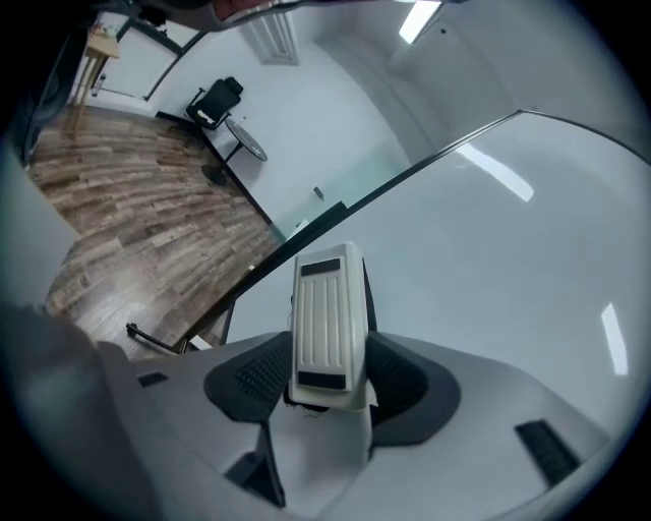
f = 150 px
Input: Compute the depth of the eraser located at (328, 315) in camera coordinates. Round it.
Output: Approximately 10 cm.
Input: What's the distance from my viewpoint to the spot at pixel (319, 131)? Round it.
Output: 183 cm from the camera.
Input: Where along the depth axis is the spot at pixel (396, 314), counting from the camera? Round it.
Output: Maybe 12 cm.
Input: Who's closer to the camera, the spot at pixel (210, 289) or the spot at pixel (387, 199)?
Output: The spot at pixel (387, 199) is nearer the lens.
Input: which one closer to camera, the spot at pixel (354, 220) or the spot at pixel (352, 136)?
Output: The spot at pixel (354, 220), I think.
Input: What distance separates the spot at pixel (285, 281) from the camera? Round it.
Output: I'd say 24 cm.
